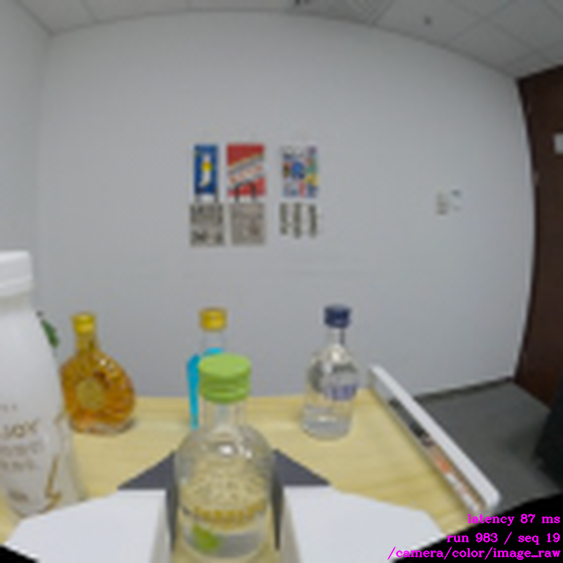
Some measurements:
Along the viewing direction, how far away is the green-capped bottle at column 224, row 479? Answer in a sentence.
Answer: From where the picture was taken, the green-capped bottle at column 224, row 479 is about 0.10 m away.
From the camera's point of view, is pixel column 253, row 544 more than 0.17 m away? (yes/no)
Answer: No
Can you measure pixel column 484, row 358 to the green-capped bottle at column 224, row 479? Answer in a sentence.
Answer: Pixel column 484, row 358 and the green-capped bottle at column 224, row 479 are 2.83 m apart.
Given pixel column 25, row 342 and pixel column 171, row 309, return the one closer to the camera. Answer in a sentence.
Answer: In the depth comparison of pixel column 25, row 342 and pixel column 171, row 309, the closer one is pixel column 25, row 342.
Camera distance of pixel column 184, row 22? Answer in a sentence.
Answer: Pixel column 184, row 22 lies at roughly 1.64 m from the camera.
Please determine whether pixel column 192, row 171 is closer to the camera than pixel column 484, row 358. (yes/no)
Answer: Yes
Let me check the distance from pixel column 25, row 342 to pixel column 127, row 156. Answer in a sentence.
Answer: Taking depth into account, pixel column 25, row 342 and pixel column 127, row 156 are 1.91 m apart.
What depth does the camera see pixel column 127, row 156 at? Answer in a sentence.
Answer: In camera coordinates, pixel column 127, row 156 has a depth of 1.73 m.
